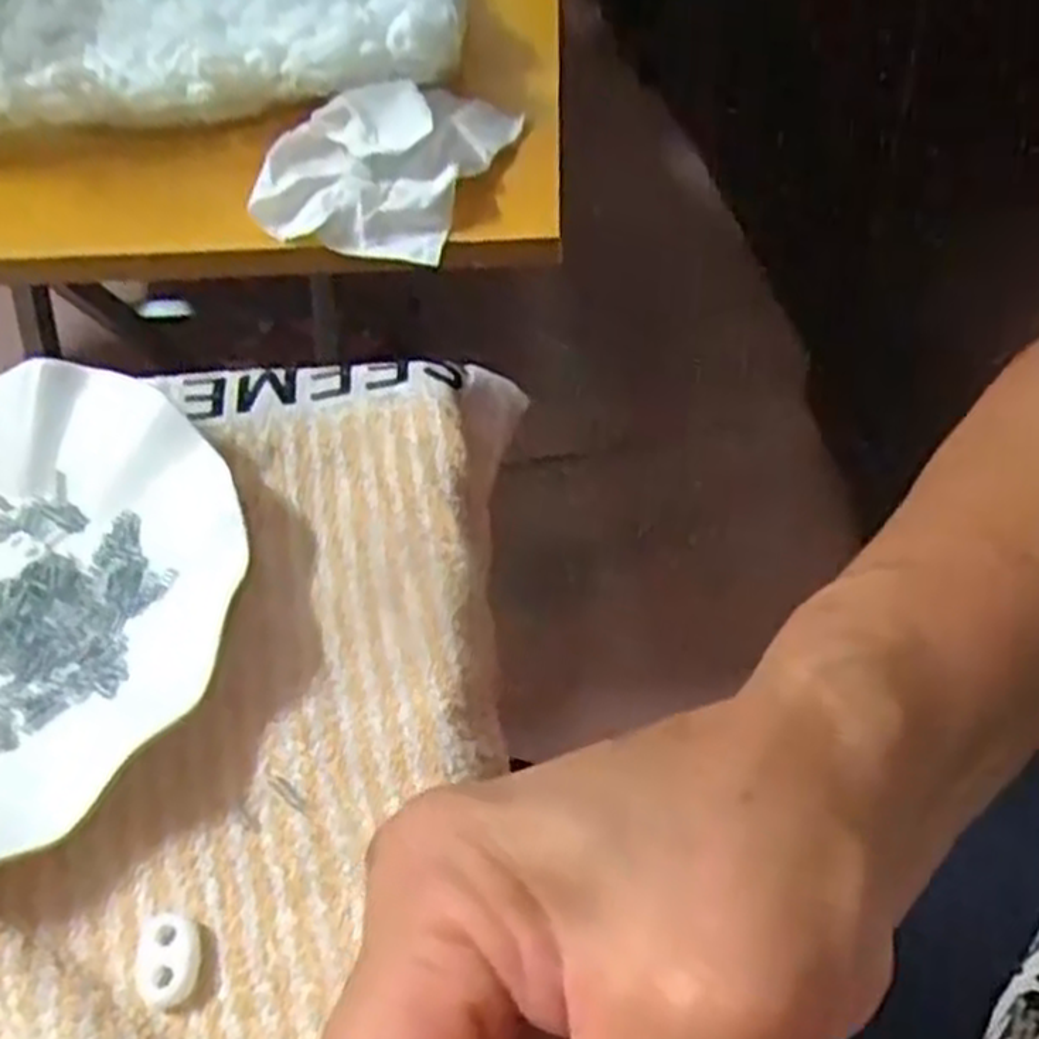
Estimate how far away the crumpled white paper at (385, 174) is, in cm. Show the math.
Opposite edges: (249, 212), (523, 115)
Real size ≈ 12.3 cm
Apparent size = √((523 − 249)² + (212 − 115)²) = 291 px
Focal length ≈ 1100 px
Distance from the camera = focal length × real size ÷ apparent size = 1100 × 12.3 ÷ 291 = 46.5 cm
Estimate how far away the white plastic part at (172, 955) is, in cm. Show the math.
Opposite edges: (168, 912), (168, 1010)
Real size ≈ 2.5 cm
Apparent size = 1010 − 912 = 98 px
Distance from the camera = focal length × real size ÷ apparent size = 1100 × 2.5 ÷ 98 = 28.1 cm
